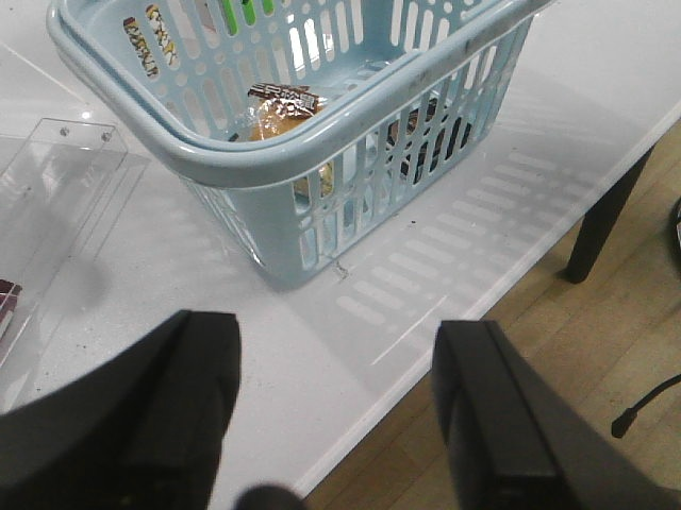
From the lens, the worktop @ (x=137, y=276) is about 43.1 centimetres away.
The real-world distance between pixel (x=426, y=27) and the worktop @ (x=137, y=276) is approximately 34.7 centimetres.
Of the wall @ (x=431, y=133) and the basket @ (x=277, y=170), the camera is farther from the wall.
Between the wall @ (x=431, y=133) and the basket @ (x=277, y=170), the distance is 17.3 centimetres.
Pixel (x=213, y=400) appears at a camera distance of 9.0 centimetres.
